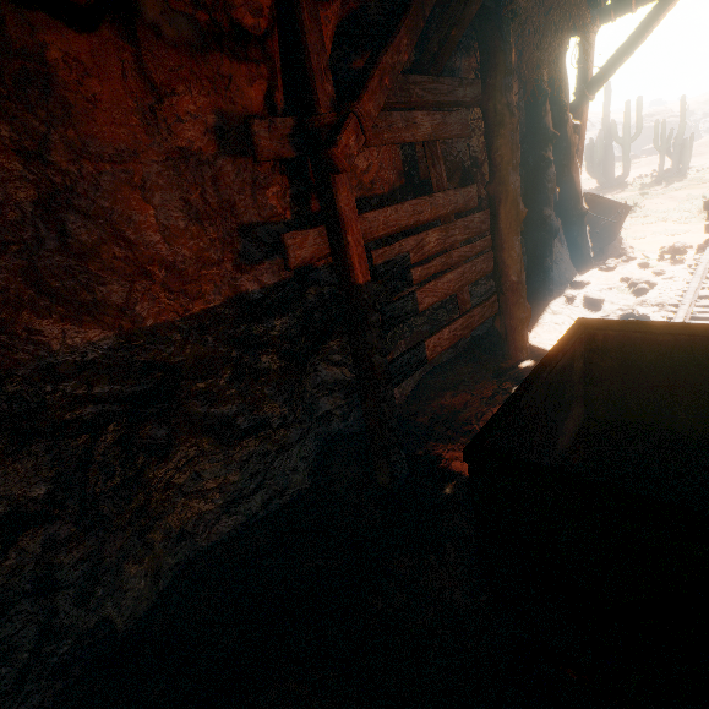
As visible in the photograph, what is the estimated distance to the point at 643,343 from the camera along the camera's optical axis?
2284 mm

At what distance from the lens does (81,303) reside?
2282 millimetres

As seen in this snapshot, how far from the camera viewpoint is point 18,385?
217cm

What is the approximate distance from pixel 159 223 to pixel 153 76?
0.78m

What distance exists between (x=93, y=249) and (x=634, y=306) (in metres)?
6.68

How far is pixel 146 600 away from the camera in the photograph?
9.58 feet

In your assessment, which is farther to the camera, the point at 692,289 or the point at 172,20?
the point at 692,289

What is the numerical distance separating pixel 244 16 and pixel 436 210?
2.23 meters

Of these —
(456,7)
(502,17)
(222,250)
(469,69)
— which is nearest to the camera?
(222,250)

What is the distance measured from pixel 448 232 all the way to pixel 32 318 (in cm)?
349

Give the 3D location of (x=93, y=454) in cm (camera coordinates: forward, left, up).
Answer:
(257, 173, -66)

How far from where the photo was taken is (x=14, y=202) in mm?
1956

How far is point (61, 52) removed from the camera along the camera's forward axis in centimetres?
174

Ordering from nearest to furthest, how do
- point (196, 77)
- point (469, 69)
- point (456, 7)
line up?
point (196, 77), point (456, 7), point (469, 69)

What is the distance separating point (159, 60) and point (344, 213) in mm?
1356

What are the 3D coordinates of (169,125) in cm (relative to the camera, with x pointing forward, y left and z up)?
(227, 110, 136)

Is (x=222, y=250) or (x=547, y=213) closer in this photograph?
(x=222, y=250)

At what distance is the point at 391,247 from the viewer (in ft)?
11.1

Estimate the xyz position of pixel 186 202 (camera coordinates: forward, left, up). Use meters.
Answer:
(2.45, 1.07, 0.97)

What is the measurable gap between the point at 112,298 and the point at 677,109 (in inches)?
3220

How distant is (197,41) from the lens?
85.1 inches

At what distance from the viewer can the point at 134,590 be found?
2.83 m

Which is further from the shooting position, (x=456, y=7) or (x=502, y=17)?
(x=502, y=17)
